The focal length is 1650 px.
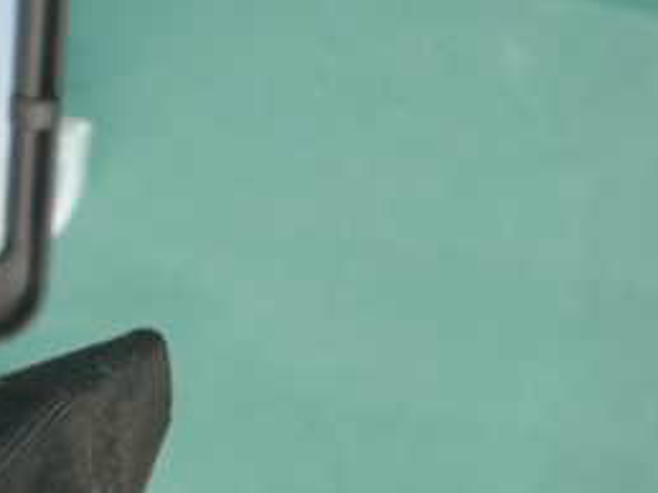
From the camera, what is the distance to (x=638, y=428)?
1.444ft

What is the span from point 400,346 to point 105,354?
0.295m

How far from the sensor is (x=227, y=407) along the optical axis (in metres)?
0.447

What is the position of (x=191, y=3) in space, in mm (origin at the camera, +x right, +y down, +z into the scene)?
(-33, -60, 412)

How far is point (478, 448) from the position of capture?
44.6cm

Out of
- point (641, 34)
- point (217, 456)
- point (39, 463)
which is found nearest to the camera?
point (39, 463)

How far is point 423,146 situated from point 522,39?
1.45 inches

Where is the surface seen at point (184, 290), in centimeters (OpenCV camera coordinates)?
(-3.8, 1.2, 43.7)

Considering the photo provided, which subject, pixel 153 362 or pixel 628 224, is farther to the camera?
pixel 628 224

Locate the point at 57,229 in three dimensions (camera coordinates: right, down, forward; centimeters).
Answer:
(-6.9, -0.4, 43.2)

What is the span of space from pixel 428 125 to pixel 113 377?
0.921 feet

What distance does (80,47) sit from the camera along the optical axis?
1.370 ft

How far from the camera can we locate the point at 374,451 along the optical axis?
0.449m

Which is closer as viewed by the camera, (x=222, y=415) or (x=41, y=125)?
(x=41, y=125)

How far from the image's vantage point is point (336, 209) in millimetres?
427

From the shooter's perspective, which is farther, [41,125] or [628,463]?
[628,463]

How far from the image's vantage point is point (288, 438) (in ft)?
1.474

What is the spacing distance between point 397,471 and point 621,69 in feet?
0.412

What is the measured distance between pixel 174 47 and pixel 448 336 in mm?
103

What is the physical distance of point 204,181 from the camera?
1.400ft

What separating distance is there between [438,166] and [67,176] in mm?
92

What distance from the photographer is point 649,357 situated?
0.433m

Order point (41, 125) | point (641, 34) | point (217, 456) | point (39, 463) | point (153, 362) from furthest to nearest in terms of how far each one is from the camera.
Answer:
point (217, 456) → point (641, 34) → point (41, 125) → point (153, 362) → point (39, 463)
